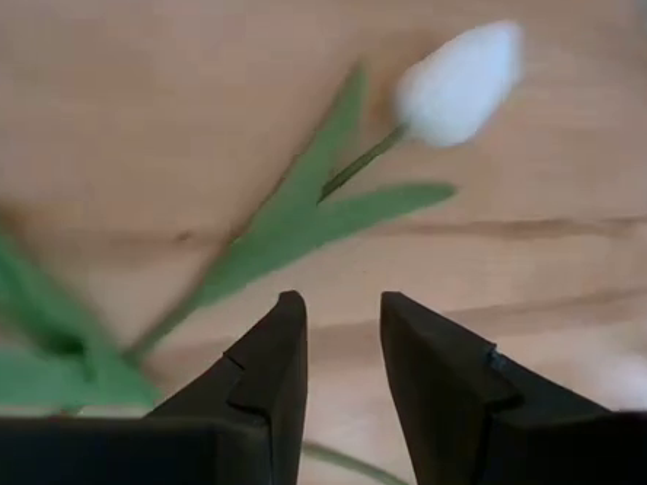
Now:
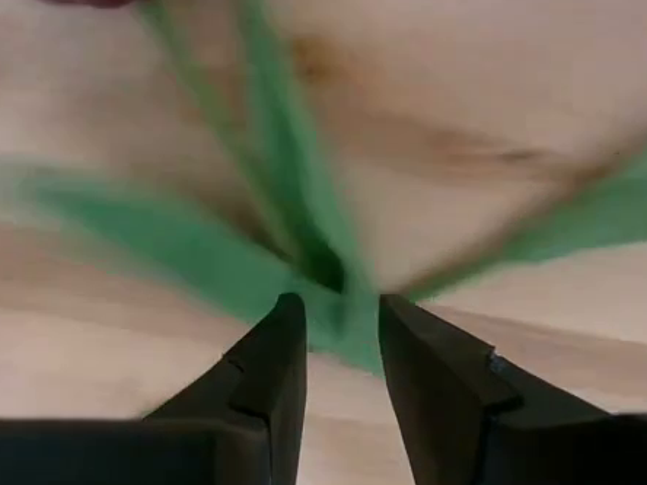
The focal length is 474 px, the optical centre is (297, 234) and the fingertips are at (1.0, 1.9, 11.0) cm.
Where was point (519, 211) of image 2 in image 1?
[197, 270]
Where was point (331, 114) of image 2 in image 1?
[34, 246]
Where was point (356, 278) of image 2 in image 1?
[95, 344]
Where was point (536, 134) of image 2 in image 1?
[185, 222]
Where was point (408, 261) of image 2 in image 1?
[135, 322]
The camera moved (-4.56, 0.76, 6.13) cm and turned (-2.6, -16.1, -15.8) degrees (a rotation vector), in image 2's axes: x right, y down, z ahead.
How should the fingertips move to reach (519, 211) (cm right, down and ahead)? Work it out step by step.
Same point in image 1: (197, 270)
Lens distortion: small
With the camera's turn undone = (197, 270) rotated by (2.6, 16.1, 15.8) degrees = (327, 238)
Disparity in x = 327 - 519 = -192 px
Pixels from centre = 327 - 297 = 30 px
Depth = (focal length × move right - pixels from centre × move ahead) / disparity = (474 × (-4.56) - 30 × 6.13) / (-192) = (-2161.44 - 183.9) / (-192) = -2345.34 / (-192) = 12.2 cm
Right of the camera = (x - centre x) × depth / focal length = (519 - 297) × 12.2 / 474 = 5.7 cm
Down from the camera = (y - centre y) × depth / focal length = (211 - 234) × 12.2 / 474 = -0.6 cm
Offset = (right, down, depth) - fingertips = (5.7, -0.6, 12.2) - (1.0, 1.9, 11.0) = (4.7, -2.5, 1.2) cm
Is that point where the fingertips would close? no
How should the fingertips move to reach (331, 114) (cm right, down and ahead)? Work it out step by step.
Same point in image 1: (34, 246)
Lens distortion: small
With the camera's turn undone = (34, 246) rotated by (2.6, 16.1, 15.8) degrees = (195, 177)
Disparity in x = 195 - 331 = -136 px
Pixels from centre = 195 - 297 = -102 px
Depth = (focal length × move right - pixels from centre × move ahead) / disparity = (474 × (-4.56) - (-102) × 6.13) / (-136) = (-2161.44 - (-625.26)) / (-136) = -1536.18 / (-136) = 11.3 cm
Right of the camera = (x - centre x) × depth / focal length = (331 - 297) × 11.3 / 474 = 0.8 cm
Down from the camera = (y - centre y) × depth / focal length = (114 - 234) × 11.3 / 474 = -2.9 cm
Offset = (right, down, depth) - fingertips = (0.8, -2.9, 11.3) - (1.0, 1.9, 11.0) = (-0.2, -4.8, 0.3) cm
Is that point where the fingertips would close? no
